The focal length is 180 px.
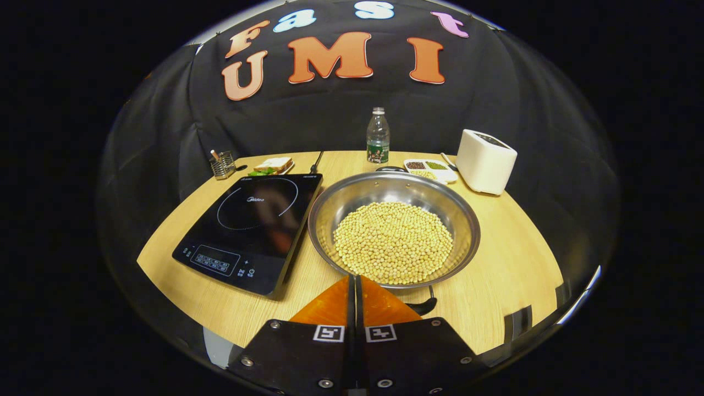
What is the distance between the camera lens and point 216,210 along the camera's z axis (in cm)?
27.0

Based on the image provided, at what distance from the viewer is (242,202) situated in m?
0.29

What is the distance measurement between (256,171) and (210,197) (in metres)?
0.18

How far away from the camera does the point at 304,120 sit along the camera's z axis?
63.5 cm

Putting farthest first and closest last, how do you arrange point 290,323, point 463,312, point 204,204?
point 204,204, point 463,312, point 290,323

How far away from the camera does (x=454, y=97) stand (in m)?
0.52

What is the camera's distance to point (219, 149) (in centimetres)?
72.0

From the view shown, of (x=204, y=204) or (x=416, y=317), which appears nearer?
(x=416, y=317)

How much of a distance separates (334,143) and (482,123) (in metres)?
0.69

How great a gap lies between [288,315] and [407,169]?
0.48m

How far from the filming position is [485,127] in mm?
569

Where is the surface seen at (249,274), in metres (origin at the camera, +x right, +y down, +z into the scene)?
(-0.121, 0.096, 0.165)

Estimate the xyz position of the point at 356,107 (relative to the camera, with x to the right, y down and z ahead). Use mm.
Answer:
(14, -423, 599)

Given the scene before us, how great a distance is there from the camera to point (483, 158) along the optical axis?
32.3cm

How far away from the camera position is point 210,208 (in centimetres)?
27.9

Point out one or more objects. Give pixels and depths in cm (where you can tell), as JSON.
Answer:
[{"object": "glossy black glass cooktop", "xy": [251, 225]}, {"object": "shiny metal pot", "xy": [393, 193], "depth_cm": 32.6}, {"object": "smooth white plastic toaster", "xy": [486, 161], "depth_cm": 32.1}, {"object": "pale matt wood-grain table", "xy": [511, 275]}, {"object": "clear plastic bottle", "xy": [378, 135]}]

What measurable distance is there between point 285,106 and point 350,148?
1.163ft

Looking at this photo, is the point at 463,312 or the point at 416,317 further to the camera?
the point at 463,312
